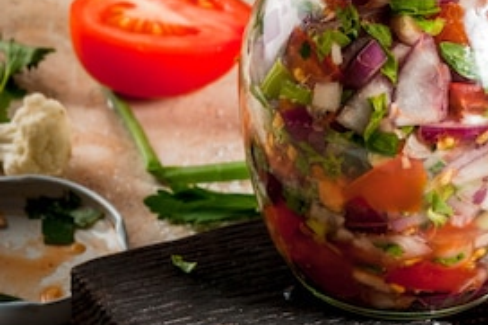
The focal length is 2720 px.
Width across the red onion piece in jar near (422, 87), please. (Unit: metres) around 0.014 m
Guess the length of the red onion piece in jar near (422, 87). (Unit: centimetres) around 2.5 cm
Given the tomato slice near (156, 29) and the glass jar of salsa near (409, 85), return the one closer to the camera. the glass jar of salsa
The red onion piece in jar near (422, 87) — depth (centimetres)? around 77.5 cm
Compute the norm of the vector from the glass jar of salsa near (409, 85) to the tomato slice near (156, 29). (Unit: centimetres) around 19.4 cm
